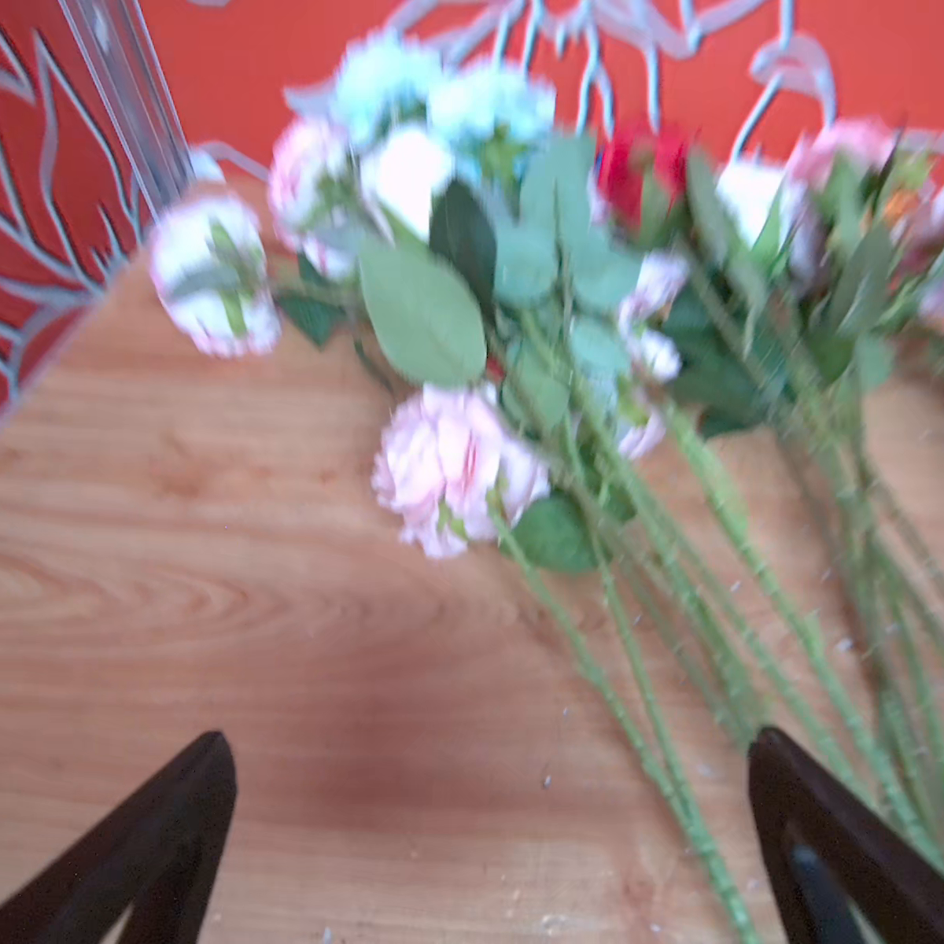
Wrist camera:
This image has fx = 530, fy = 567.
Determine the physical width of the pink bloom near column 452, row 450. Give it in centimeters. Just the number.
5.6

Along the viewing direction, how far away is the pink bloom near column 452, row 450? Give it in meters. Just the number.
0.208

